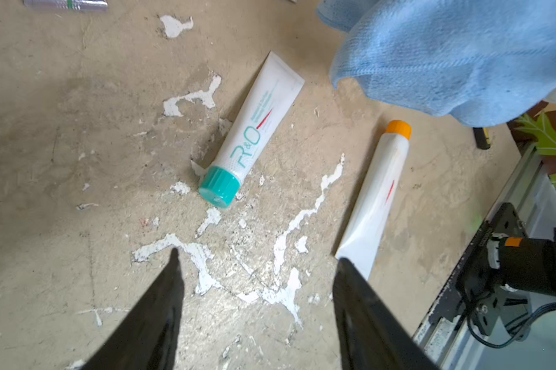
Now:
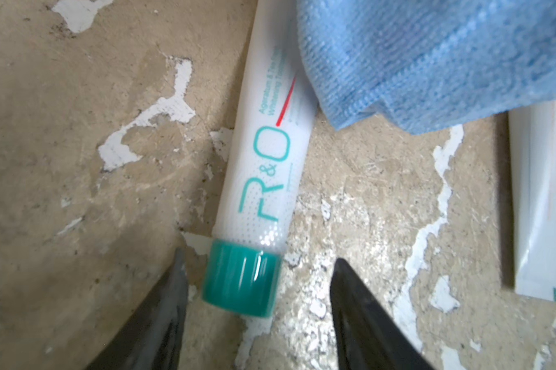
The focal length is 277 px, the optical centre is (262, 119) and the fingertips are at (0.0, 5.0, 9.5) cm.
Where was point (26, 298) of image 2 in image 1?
[111, 159]
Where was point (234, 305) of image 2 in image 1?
[212, 198]
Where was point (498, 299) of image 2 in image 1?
[326, 258]
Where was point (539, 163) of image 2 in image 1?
[368, 202]
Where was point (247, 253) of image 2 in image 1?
[228, 176]
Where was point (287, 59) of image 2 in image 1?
[271, 99]
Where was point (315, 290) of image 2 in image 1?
[244, 215]
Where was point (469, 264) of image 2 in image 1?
[319, 236]
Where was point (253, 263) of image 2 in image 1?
[229, 180]
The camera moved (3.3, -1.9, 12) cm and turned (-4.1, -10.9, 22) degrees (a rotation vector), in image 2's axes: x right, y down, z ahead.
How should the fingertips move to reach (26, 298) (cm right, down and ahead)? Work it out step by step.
Same point in image 1: (111, 159)
Lens distortion: small
Without the rotation = (111, 159) rotated by (4.1, 10.9, -22) degrees = (193, 177)
Shift in x = 193 − 26 = 167 px
Pixels from centre = 193 − 262 = -69 px
Depth = (focal length × move right − pixels from centre × move ahead) ÷ shift = (277 × 3.3 − (-69) × 12) ÷ 167 = (914.1 − (-828)) ÷ 167 = 1742.1 ÷ 167 = 10.4 cm
Right of the camera ≈ -8.9 cm
Down from the camera ≈ 6.3 cm
From the fingertips = (right, down, depth) − fingertips = (-8.9, 6.3, 10.4) − (0.0, 5.0, 9.5) = (-8.9, 1.3, 0.9) cm
If I closed now, would that point be between the fingertips? no
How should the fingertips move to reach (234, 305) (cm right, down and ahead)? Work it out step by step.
Same point in image 1: (212, 198)
Lens distortion: small
Without the rotation = (212, 198) rotated by (4.1, 10.9, -22) degrees = (293, 180)
Shift in y = 180 − 305 = -125 px
Pixels from centre = 180 − 119 = 61 px
Depth = (focal length × move down − pixels from centre × move ahead) ÷ shift = (277 × (-1.9) − 61 × 12) ÷ (-125) = (-526.3 − 732) ÷ (-125) = -1258.3 ÷ (-125) = 10.1 cm
Right of the camera ≈ -1.0 cm
Down from the camera ≈ 6.4 cm
From the fingertips = (right, down, depth) − fingertips = (-1.0, 6.4, 10.1) − (0.0, 5.0, 9.5) = (-1.0, 1.4, 0.6) cm
If I closed now, would that point be between the fingertips? maybe
